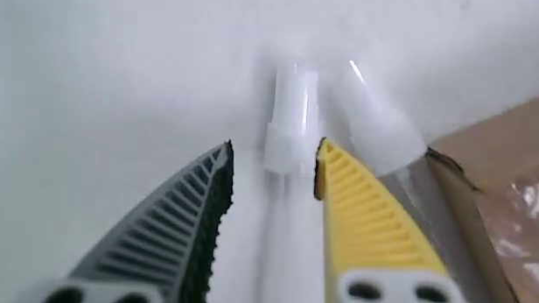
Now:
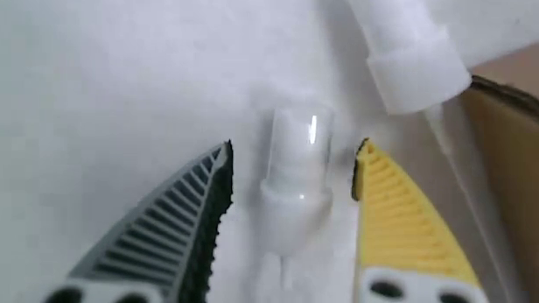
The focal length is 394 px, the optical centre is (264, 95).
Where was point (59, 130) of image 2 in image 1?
[112, 193]
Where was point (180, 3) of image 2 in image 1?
[209, 91]
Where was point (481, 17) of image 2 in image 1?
[444, 96]
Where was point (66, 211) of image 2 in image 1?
hidden
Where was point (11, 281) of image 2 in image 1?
out of view
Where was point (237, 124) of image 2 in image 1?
[254, 186]
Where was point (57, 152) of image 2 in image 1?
[109, 212]
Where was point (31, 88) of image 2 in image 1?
[92, 159]
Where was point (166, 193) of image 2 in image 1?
on the gripper
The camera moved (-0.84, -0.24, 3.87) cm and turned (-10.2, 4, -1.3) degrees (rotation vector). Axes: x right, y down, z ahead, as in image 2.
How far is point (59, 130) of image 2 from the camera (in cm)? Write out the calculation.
In image 1: (112, 193)
Lens distortion: small
Without the rotation = (112, 193) rotated by (10.2, -4, 1.3) degrees = (83, 119)
Parallax in x = 83 - 59 = 24 px
Pixels from centre = 83 - 264 = -181 px
Depth = (focal length * move right - pixels from centre * move ahead) / parallax = (394 * (-0.84) - (-181) * 3.87) / 24 = (-330.96 - (-700.47)) / 24 = 369.51 / 24 = 15.4 cm
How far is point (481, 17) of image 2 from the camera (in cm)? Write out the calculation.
In image 1: (444, 96)
Lens distortion: small
Without the rotation = (444, 96) rotated by (10.2, -4, 1.3) degrees = (415, 30)
Parallax in x = 415 - 481 = -66 px
Pixels from centre = 415 - 264 = 151 px
Depth = (focal length * move right - pixels from centre * move ahead) / parallax = (394 * (-0.84) - 151 * 3.87) / (-66) = (-330.96 - 584.37) / (-66) = -915.33 / (-66) = 13.9 cm
